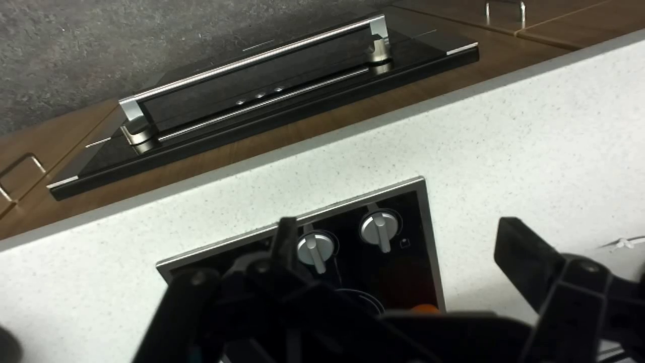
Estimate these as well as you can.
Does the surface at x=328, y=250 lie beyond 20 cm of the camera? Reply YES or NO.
YES

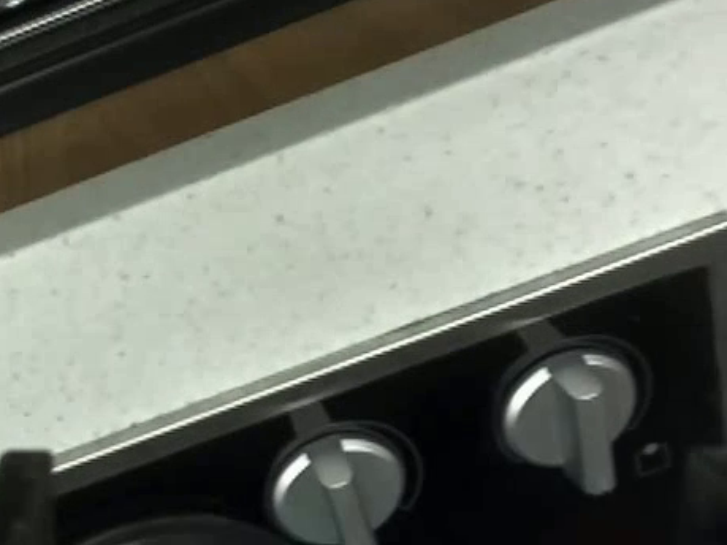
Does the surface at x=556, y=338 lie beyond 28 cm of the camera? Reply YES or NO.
YES

